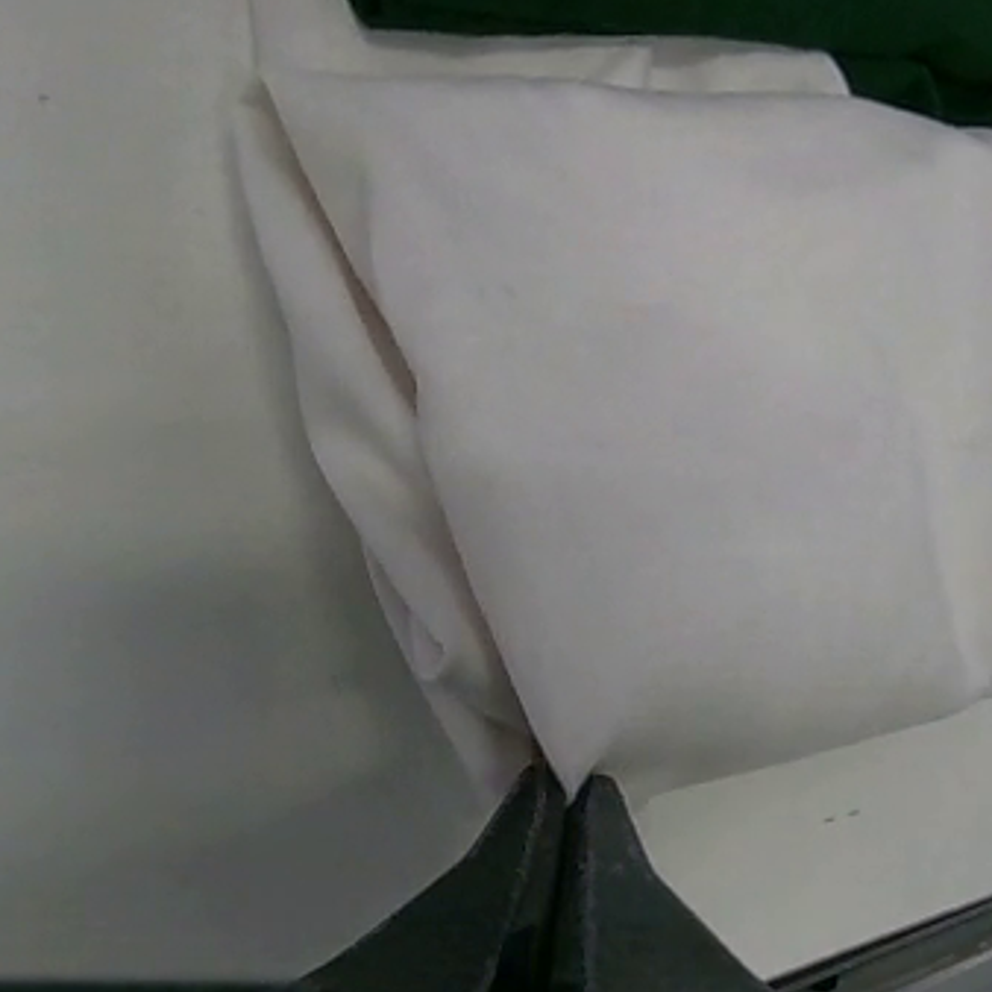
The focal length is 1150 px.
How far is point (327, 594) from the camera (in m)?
0.186
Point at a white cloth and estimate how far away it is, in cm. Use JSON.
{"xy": [752, 429], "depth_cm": 17.9}
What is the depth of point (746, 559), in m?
0.172
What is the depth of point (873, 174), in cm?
19.8
